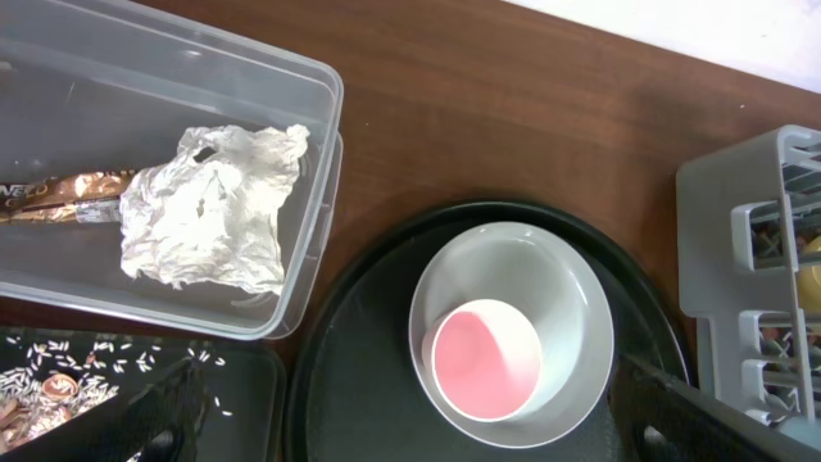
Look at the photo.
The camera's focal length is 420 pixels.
Question: Fingertips to the gold-brown wrapper: how far, in inches?
Answer: 12.5

Question: The pink cup sideways from the fingers: how far, in inches? Count right as positive.
Answer: +2.2

Question: How far forward along the gripper's pointing direction does the pink cup sit relative to the gripper's fingertips, in inches?
Answer: 7.4

